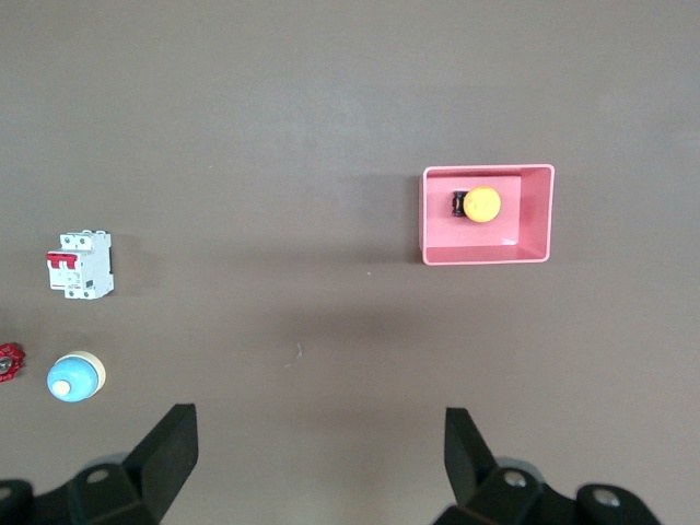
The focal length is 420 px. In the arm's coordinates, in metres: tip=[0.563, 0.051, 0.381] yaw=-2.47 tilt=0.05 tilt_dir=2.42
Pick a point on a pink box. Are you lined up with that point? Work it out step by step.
Pink box: at (541, 213)
Where the gripper would land: (339, 262)
Error right in the picture ≈ 0.234 m
Error up in the picture ≈ 0.063 m
Picture right, in the arm's axes = (cos(yaw), sin(yaw)) = (cos(-2.47), sin(-2.47)) = (-0.783, -0.622)
Picture up, in the arm's axes = (-sin(yaw), cos(yaw)) = (0.622, -0.783)
Move = error right * picture right + error up * picture up = 0.234 * (-0.783, -0.622) + 0.063 * (0.622, -0.783) = (-0.144, -0.195) m
New position = tip + move = (0.563, 0.051) + (-0.144, -0.195) = (0.419, -0.144) m
Distance to move = sqrt((-0.144)^2 + (-0.195)^2) = 0.242 m
Lined up (within 0.02 m)? 0.242 >= 0.02, so no
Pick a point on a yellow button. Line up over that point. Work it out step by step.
Yellow button: at (480, 203)
Where the gripper would land: (339, 262)
Error right in the picture ≈ 0.155 m
Error up in the picture ≈ 0.075 m
Picture right, in the arm's axes = (cos(yaw), sin(yaw)) = (cos(-2.47), sin(-2.47)) = (-0.783, -0.622)
Picture up, in the arm's axes = (-sin(yaw), cos(yaw)) = (0.622, -0.783)
Move = error right * picture right + error up * picture up = 0.155 * (-0.783, -0.622) + 0.075 * (0.622, -0.783) = (-0.075, -0.155) m
New position = tip + move = (0.563, 0.051) + (-0.075, -0.155) = (0.488, -0.104) m
Distance to move = sqrt((-0.075)^2 + (-0.155)^2) = 0.172 m
Already lined up (within 0.02 m)? 0.172 >= 0.02, so no
